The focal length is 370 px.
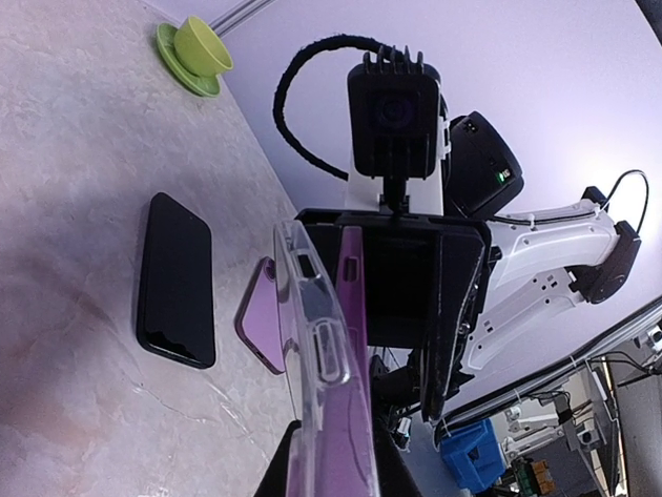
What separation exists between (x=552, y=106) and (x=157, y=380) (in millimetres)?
764

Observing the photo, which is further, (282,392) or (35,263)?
(282,392)

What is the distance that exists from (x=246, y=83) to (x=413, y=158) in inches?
27.30

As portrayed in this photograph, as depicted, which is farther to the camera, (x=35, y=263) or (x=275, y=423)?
(x=275, y=423)

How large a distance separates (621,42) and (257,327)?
0.878 m

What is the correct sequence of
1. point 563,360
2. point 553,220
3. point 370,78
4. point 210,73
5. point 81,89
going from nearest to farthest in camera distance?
point 370,78 → point 81,89 → point 553,220 → point 210,73 → point 563,360

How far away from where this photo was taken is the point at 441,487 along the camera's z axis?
60.5 centimetres

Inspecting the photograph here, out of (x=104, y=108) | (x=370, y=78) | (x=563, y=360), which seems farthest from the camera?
(x=563, y=360)

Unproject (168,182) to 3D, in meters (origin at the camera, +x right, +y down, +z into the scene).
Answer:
(-0.158, -0.064, 0.334)

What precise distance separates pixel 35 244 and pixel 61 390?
86 mm

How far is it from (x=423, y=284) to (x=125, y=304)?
0.189 meters

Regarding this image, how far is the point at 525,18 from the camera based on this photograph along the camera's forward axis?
1.905 ft

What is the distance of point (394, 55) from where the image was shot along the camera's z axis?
12.5 centimetres

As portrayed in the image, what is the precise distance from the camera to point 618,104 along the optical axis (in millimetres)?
563

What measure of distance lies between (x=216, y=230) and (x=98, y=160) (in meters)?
0.154

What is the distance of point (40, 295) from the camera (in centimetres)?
16.0

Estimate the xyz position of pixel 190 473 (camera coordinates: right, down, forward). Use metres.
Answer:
(-0.088, 0.141, 0.192)

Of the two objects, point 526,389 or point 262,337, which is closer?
point 262,337

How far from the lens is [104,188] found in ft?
0.812

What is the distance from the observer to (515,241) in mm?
296

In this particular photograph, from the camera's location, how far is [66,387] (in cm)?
15.0

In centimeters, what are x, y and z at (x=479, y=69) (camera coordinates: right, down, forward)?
(28.8, -34.7, 62.5)

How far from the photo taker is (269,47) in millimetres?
705
